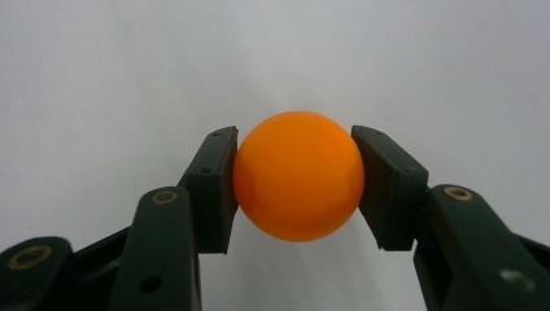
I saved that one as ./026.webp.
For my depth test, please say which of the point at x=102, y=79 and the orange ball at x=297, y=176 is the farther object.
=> It would be the point at x=102, y=79.
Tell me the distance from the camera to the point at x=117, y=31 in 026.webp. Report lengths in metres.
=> 0.156 m.
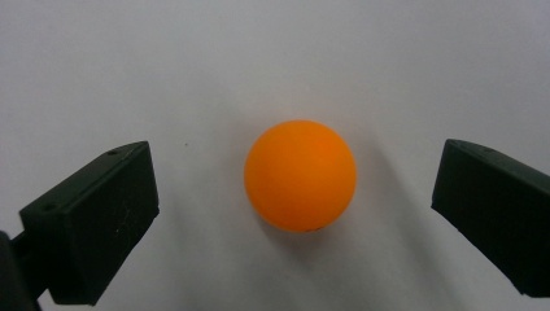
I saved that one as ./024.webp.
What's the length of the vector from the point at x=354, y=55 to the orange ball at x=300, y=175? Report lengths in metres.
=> Around 0.069 m, point to point.
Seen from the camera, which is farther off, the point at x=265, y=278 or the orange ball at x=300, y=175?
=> The point at x=265, y=278 is farther.
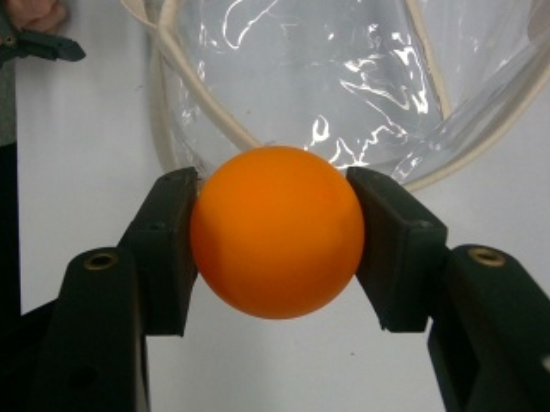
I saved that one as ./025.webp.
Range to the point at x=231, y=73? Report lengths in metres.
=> It's 0.349 m away.
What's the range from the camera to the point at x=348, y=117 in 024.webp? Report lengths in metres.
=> 0.124 m from the camera.
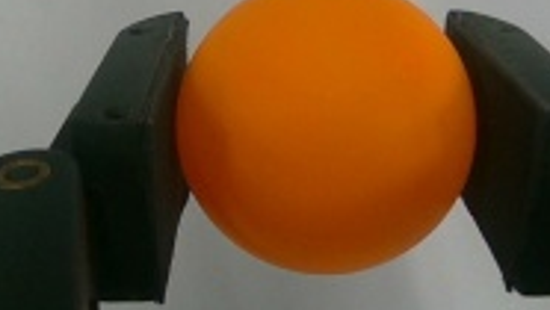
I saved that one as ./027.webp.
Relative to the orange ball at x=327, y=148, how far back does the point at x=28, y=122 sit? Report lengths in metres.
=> About 0.103 m further away.
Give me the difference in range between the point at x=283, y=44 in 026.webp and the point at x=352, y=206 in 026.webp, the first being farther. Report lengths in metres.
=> 0.058 m behind.
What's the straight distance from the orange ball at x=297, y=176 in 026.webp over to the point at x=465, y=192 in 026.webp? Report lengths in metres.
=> That's roughly 0.044 m.
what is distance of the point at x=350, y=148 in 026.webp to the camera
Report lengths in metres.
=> Depth: 0.092 m.
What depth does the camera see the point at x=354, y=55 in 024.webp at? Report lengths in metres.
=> I'd estimate 0.126 m.
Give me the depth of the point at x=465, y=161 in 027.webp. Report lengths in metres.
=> Approximately 0.092 m.
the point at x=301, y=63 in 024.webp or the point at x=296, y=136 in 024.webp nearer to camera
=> the point at x=296, y=136 in 024.webp
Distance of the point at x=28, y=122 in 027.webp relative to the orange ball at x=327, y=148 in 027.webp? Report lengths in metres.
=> I get 0.131 m.
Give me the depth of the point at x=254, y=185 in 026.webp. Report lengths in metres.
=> Roughly 0.089 m from the viewpoint.
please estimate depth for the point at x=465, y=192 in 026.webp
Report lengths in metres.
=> I'd estimate 0.072 m.
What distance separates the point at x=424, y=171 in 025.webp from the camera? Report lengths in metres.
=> I'd estimate 0.329 m.
